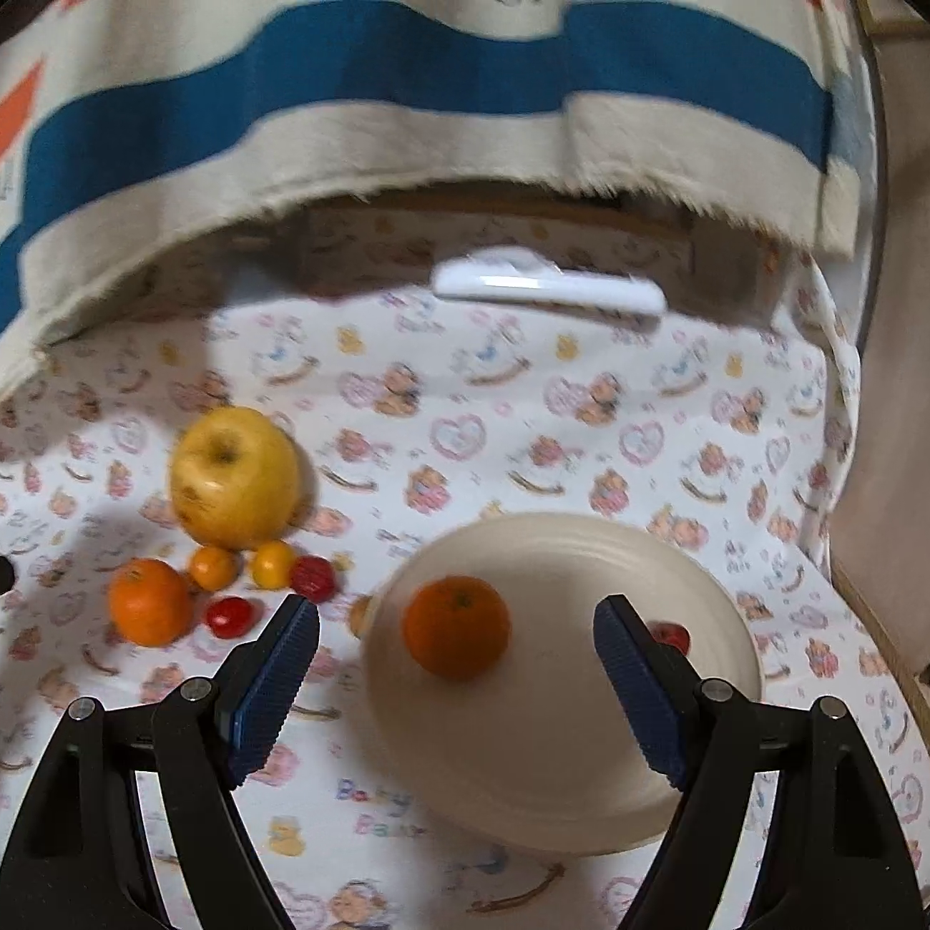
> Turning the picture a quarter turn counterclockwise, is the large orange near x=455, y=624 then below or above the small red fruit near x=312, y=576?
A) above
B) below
A
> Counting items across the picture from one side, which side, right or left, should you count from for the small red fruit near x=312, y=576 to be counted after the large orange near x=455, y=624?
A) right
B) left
A
